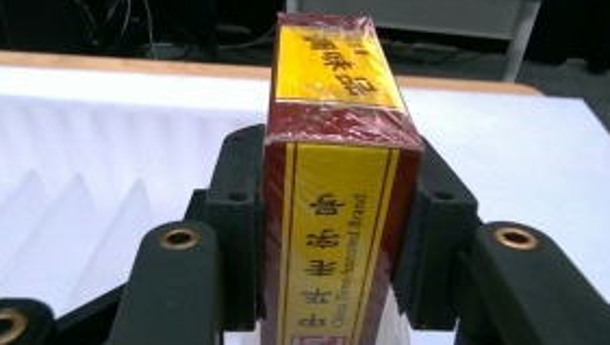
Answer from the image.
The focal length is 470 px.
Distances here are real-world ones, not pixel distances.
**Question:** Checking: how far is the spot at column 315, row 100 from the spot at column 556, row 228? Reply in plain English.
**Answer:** Measured in 3D, the distance from the spot at column 315, row 100 to the spot at column 556, row 228 is 229 mm.

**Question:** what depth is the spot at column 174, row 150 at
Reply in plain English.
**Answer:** The depth at the spot at column 174, row 150 is 185 mm.

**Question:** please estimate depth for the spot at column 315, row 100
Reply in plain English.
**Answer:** Seen from the camera, the spot at column 315, row 100 lies at a depth of 86 mm.

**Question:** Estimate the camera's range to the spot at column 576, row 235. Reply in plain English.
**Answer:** In this image, the depth of the spot at column 576, row 235 is roughly 263 mm.

